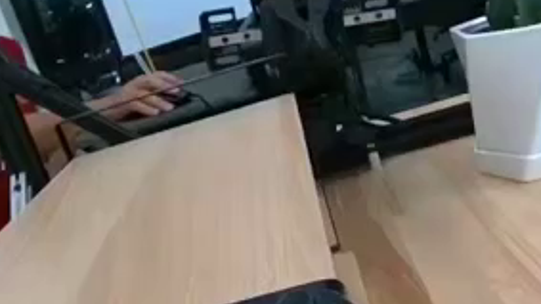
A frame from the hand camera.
Estimate the real-world distance between pixel (454, 255) and pixel (478, 245).
2.2 centimeters
how far away is pixel (507, 69) from the camera in this shot
A: 21.4 centimeters B: 89.5 centimeters C: 55.6 centimeters D: 34.5 centimeters
C
Find the depth of pixel (454, 255).
A: 28.2 centimeters B: 49.2 centimeters
B
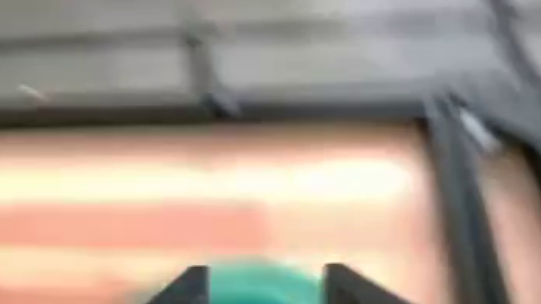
Estimate the real-world distance between pixel (280, 93) and pixel (187, 2).
A: 61.0 centimeters B: 181.1 centimeters C: 105.1 centimeters
B
how far away is pixel (280, 93) from the camera in this shot
A: 33.5 centimeters B: 15.8 centimeters C: 7.4 centimeters
A
Find the depth of pixel (476, 103).
A: 76.1 centimeters B: 31.5 centimeters C: 49.0 centimeters
B
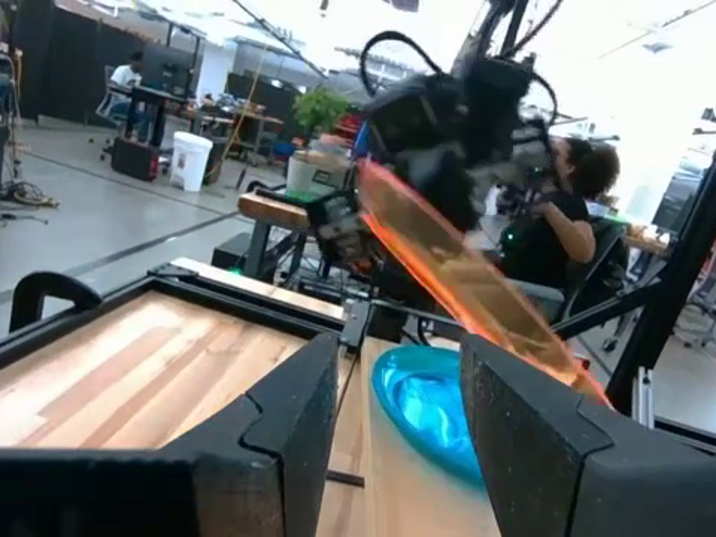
Estimate the real-world distance between pixel (530, 251) and pixel (118, 118).
A: 541.1 centimeters B: 815.7 centimeters C: 1229.7 centimeters D: 1853.8 centimeters
A
how far away is pixel (530, 251) from the camera in this shot
A: 184.6 centimeters B: 118.5 centimeters C: 76.0 centimeters D: 287.8 centimeters
A
Find the depth of pixel (142, 100).
A: 349.8 centimeters B: 222.2 centimeters C: 550.6 centimeters D: 141.2 centimeters
C
